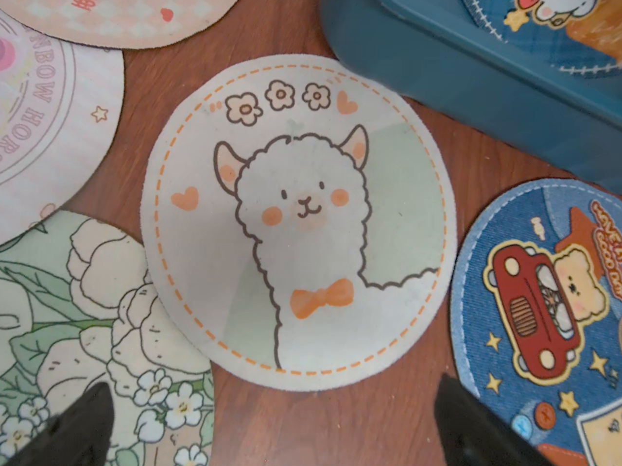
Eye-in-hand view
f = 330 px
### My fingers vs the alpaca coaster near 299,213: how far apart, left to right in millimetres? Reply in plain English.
Relative to the jaws, the side-to-side position of the alpaca coaster near 299,213 is 12 mm right.

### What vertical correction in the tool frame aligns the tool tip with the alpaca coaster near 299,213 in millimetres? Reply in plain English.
Seen from the wrist camera, the alpaca coaster near 299,213 sits off the gripper axis vertically, at 2 mm up.

